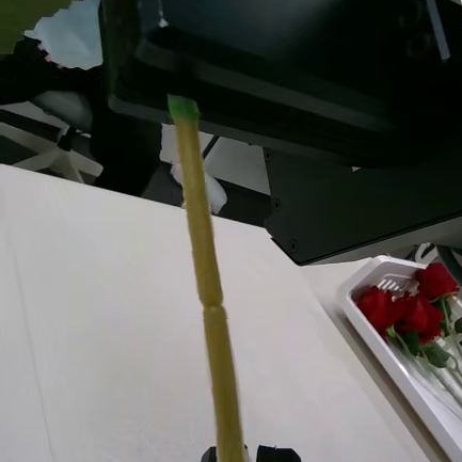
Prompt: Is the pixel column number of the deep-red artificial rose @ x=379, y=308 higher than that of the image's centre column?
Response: yes

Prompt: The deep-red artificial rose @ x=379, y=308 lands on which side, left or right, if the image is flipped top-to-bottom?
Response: right

